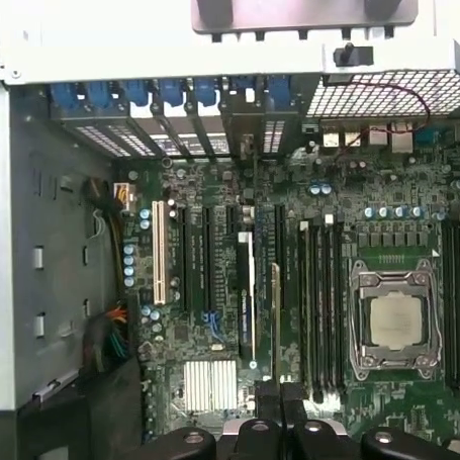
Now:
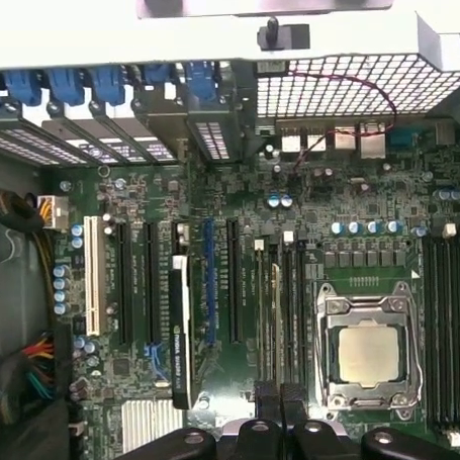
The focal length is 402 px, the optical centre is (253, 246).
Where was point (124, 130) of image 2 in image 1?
[204, 127]
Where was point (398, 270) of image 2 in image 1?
[421, 249]
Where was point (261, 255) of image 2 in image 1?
[303, 235]
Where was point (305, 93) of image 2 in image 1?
[352, 97]
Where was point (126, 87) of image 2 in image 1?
[216, 91]
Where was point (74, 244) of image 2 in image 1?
[142, 225]
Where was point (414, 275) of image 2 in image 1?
[434, 254]
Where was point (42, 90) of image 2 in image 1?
[148, 93]
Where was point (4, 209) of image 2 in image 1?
[97, 193]
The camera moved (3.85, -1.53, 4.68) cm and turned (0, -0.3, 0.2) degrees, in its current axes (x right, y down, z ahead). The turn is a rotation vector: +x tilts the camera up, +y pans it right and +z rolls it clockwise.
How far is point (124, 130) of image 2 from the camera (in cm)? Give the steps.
Same point in image 1: (204, 127)
Lens distortion: small
Corrected for the turn = (204, 127) rotated by (0, 0.3, -0.2) degrees = (206, 127)
Shift in x = 206 − 124 = 82 px
Pixels from centre = 206 − 253 = -47 px
Depth = (focal length × move right − pixels from centre × move ahead) ÷ shift = (402 × 3.85 − (-47) × 4.68) ÷ 82 = (1547.7 − (-219.96)) ÷ 82 = 1767.66 ÷ 82 = 21.6 cm
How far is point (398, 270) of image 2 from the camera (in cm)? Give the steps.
Same point in image 1: (421, 249)
Lens distortion: small
Corrected for the turn = (421, 249) rotated by (0, 0.3, -0.2) degrees = (423, 248)
Shift in x = 423 − 398 = 25 px
Pixels from centre = 423 − 253 = 170 px
Depth = (focal length × move right − pixels from centre × move ahead) ÷ shift = (402 × 3.85 − 170 × 4.68) ÷ 25 = (1547.7 − 795.6) ÷ 25 = 752.1 ÷ 25 = 30.1 cm
